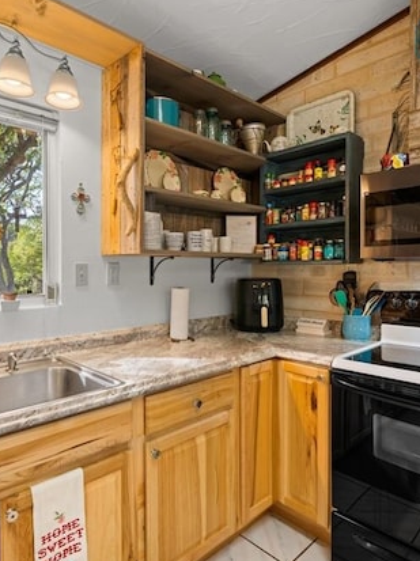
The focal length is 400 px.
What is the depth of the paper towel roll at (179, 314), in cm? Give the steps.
Edges: (180, 287), (178, 341)
True span ≈ 29.0 cm
Apparent span = √((180 − 178)² + (341 − 287)²) = 54 px
Distance from the camera = focal length × true span ÷ apparent span = 400 × 29.0 ÷ 54 = 214.8 cm
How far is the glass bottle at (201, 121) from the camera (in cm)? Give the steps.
Edges: (201, 108), (201, 135)
True span ≈ 14.8 cm
Apparent span = 135 − 108 = 27 px
Distance from the camera = focal length × true span ÷ apparent span = 400 × 14.8 ÷ 27 = 219.3 cm
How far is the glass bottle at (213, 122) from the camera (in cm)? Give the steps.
Edges: (212, 107), (213, 140)
True span ≈ 18.3 cm
Apparent span = √((213 − 212)² + (140 − 107)²) = 33 px
Distance from the camera = focal length × true span ÷ apparent span = 400 × 18.3 ÷ 33 = 221.8 cm
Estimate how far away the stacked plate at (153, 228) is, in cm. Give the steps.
Edges: (153, 211), (153, 250)
True span ≈ 18.6 cm
Apparent span = 250 − 211 = 39 px
Distance from the camera = focal length × true span ÷ apparent span = 400 × 18.6 ÷ 39 = 190.8 cm
